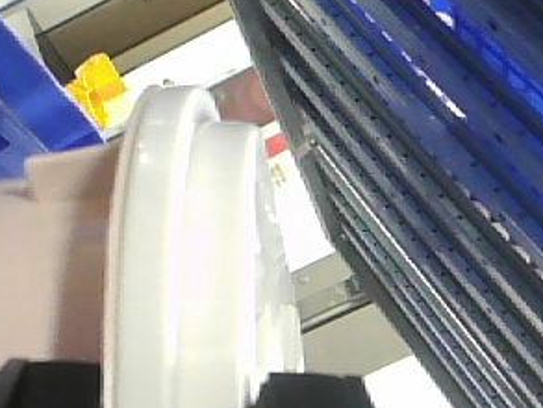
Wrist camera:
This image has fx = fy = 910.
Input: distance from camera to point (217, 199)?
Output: approx. 118mm
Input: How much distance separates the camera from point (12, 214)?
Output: approx. 136mm
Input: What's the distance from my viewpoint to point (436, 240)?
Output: approx. 1138mm
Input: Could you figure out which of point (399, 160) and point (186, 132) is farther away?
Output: point (399, 160)
